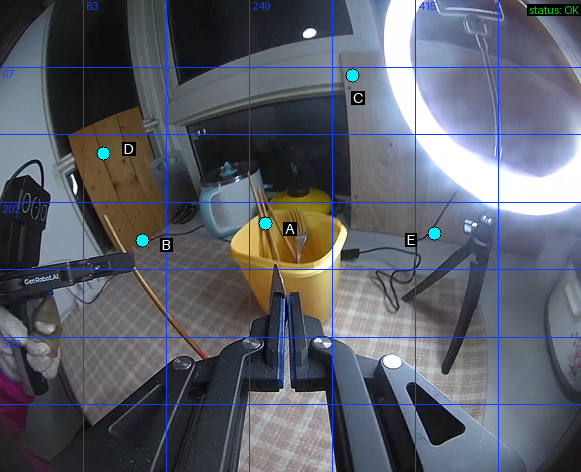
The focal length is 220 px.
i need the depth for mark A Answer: 34.0 centimetres
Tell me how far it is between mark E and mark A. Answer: 37.7 centimetres
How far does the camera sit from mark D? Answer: 46.2 centimetres
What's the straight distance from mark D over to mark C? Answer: 69.4 centimetres
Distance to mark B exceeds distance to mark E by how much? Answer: 21.4 centimetres
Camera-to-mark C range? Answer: 34.6 centimetres
